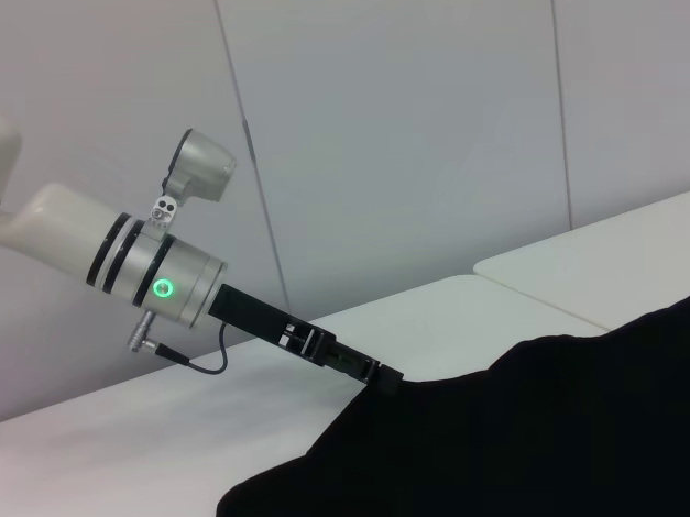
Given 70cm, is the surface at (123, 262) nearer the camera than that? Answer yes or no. Yes.
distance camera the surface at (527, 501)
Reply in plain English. The estimated depth of the surface at (527, 501) from the camera is 39.0cm.
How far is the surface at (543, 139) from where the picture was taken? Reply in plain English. The range from the camera to the surface at (543, 139) is 84.3cm.
